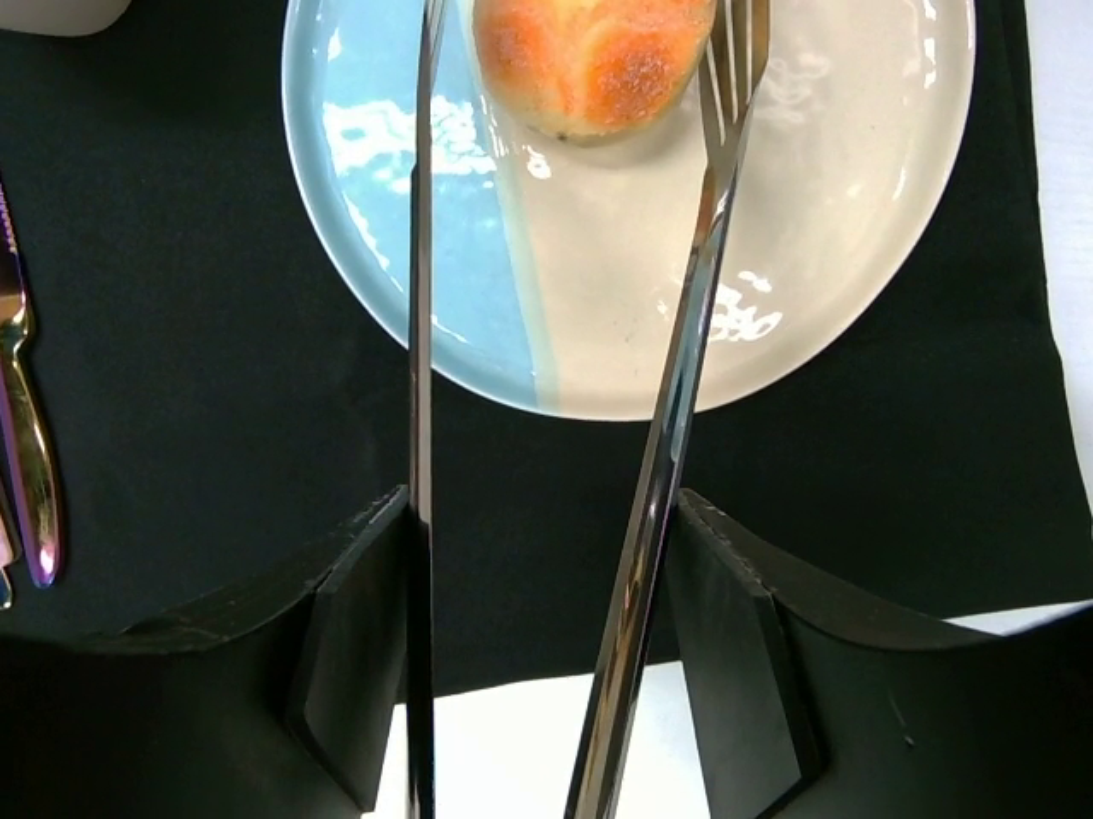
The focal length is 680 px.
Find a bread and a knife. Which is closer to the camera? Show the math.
Bread: at (583, 69), depth: about 17.9 cm
Knife: at (28, 453), depth: about 26.2 cm
Comparison: 17.9 < 26.2
Closer: bread
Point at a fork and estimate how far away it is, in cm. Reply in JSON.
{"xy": [738, 50], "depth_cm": 19.6}
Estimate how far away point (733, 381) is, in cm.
22.0
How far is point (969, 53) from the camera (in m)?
0.193
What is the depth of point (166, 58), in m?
0.230
